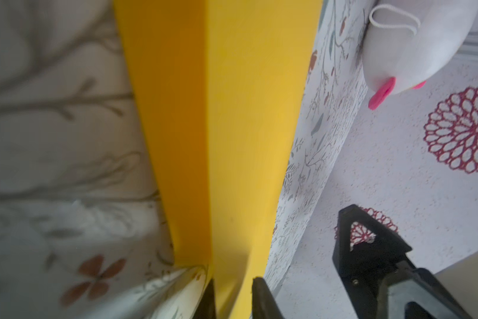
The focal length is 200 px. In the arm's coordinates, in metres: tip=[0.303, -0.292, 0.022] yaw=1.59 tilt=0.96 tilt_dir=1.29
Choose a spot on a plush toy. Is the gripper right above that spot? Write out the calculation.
Plush toy: pixel (417, 32)
Going straight down, the gripper lands at: (204, 263)
Offset right in the image ≈ 0.232 m
Offset up in the image ≈ 0.077 m
Image right, in the arm's axes = (cos(yaw), sin(yaw)) = (cos(1.59), sin(1.59)) = (-0.019, 1.000)
Image up, in the arm's axes = (-sin(yaw), cos(yaw)) = (-1.000, -0.019)
Move = offset right × image right + offset up × image up = 0.232 × (-0.019, 1.000) + 0.077 × (-1.000, -0.019) = (-0.081, 0.231) m
Target = tip + move = (0.303, -0.292) + (-0.081, 0.231) = (0.222, -0.061) m
Distance to move = √((-0.081)² + 0.231²) = 0.245 m
Lined up (within 0.02 m)? 0.245 ≥ 0.02, so no
